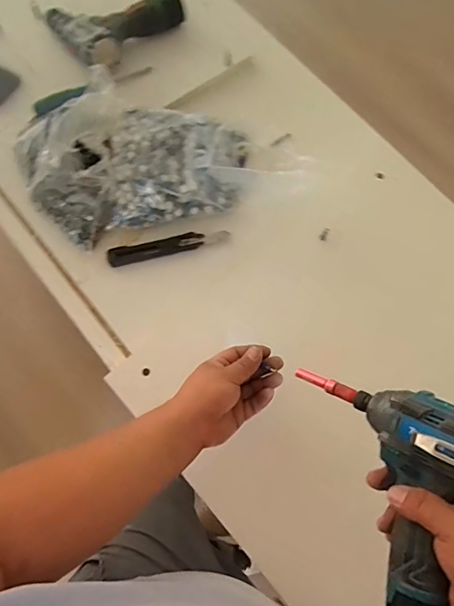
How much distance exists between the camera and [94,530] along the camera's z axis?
1.324 ft

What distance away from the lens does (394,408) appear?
1.305 feet

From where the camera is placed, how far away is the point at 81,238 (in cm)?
69.9

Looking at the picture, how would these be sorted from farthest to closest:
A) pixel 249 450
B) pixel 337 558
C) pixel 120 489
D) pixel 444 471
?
pixel 249 450 > pixel 337 558 > pixel 120 489 > pixel 444 471

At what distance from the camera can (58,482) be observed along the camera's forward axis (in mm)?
390

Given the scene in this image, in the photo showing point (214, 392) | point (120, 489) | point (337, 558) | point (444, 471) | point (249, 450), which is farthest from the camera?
point (249, 450)

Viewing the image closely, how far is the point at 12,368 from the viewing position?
77.20 inches

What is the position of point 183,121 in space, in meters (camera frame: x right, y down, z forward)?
(-0.071, -0.294, 0.730)

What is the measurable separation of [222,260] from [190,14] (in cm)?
53.2

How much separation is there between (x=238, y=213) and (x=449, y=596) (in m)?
0.550

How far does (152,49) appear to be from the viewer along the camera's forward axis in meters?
0.825

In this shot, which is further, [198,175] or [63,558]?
[198,175]

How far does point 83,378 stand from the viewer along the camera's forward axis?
6.829 ft

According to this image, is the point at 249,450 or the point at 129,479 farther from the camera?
the point at 249,450

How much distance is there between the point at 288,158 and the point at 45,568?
0.680m

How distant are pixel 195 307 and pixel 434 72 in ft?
8.115

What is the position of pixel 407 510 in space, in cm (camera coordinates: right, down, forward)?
(15.1, 17.4, 37.0)

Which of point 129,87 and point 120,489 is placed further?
point 129,87

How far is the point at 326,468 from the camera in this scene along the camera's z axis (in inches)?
27.74

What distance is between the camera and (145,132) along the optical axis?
71.4 cm

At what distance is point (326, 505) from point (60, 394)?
1.633 m

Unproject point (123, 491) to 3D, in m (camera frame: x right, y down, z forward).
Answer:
(-0.098, 0.179, 0.422)

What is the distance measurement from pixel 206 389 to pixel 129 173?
37.1 cm
